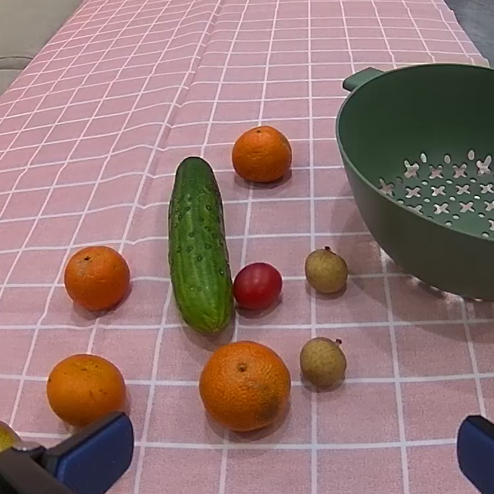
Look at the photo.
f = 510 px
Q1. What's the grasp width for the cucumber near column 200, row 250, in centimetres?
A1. 3.7 centimetres.

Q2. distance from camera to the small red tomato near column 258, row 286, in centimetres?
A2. 30.2 centimetres.

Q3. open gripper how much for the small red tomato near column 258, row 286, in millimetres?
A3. 30 millimetres.

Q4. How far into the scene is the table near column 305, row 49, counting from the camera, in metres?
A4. 0.548 metres.

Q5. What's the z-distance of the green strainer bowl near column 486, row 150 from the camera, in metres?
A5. 0.383 metres.

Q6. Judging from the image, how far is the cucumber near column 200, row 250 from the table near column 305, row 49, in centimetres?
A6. 36.8 centimetres.

